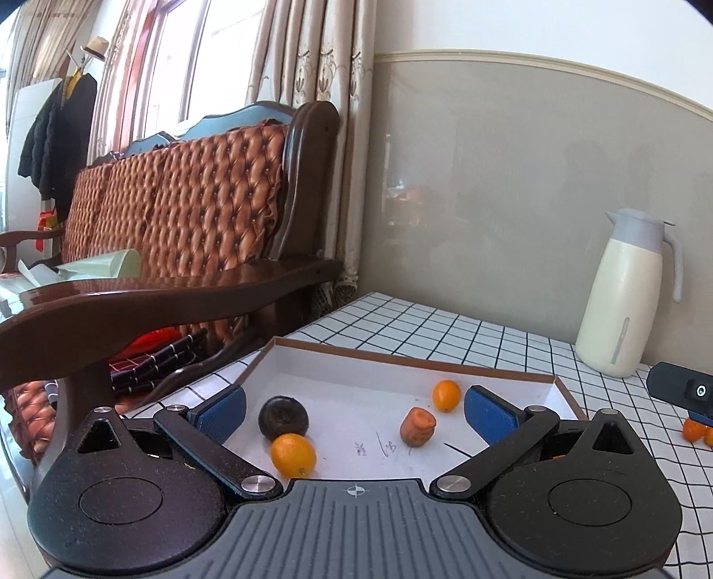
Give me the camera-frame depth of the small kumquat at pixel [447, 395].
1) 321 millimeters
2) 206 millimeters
1)

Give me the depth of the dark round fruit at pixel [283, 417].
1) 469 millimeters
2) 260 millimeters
2)

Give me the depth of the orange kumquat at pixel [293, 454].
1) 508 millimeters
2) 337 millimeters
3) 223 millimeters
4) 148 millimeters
3)

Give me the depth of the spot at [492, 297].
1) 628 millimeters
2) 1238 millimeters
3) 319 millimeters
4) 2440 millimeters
1)

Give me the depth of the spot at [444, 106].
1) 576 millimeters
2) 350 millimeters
1)

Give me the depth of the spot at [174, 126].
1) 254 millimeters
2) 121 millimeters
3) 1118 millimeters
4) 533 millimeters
3)

